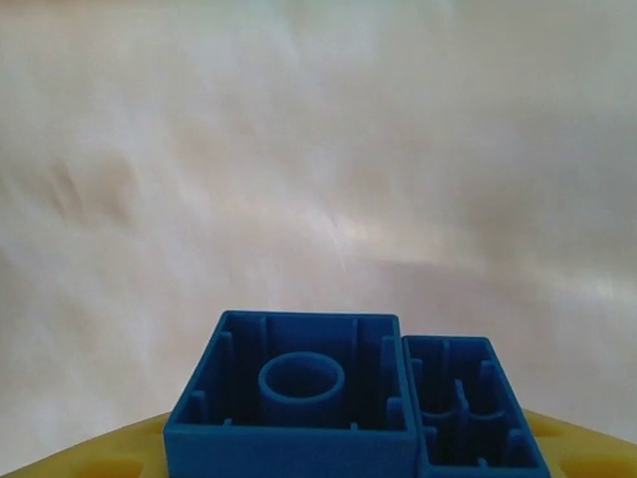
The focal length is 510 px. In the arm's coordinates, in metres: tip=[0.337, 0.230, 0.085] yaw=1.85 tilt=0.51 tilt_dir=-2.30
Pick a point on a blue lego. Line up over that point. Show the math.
Blue lego: pixel (295, 433)
Where the gripper would land: (335, 432)
Error right in the image ≈ 0.005 m (measured in the arm's xy plane; from this camera angle, the point appears left of the landing spot)
Error up in the image ≈ 0.012 m
Image right, in the arm's axes = (cos(yaw), sin(yaw)) = (cos(1.85), sin(1.85)) = (-0.276, 0.961)
Image up, in the arm's axes = (-sin(yaw), cos(yaw)) = (-0.961, -0.276)
Move = error right · image right + error up · image up = 0.005 · (-0.276, 0.961) + 0.012 · (-0.961, -0.276) = (-0.013, 0.001) m
Goal = tip + move = (0.337, 0.230) + (-0.013, 0.001) = (0.324, 0.231) m
Distance to move = √((-0.013)² + 0.001²) = 0.013 m
Lined up before moving (within 0.02 m)? 0.013 < 0.02, so yes
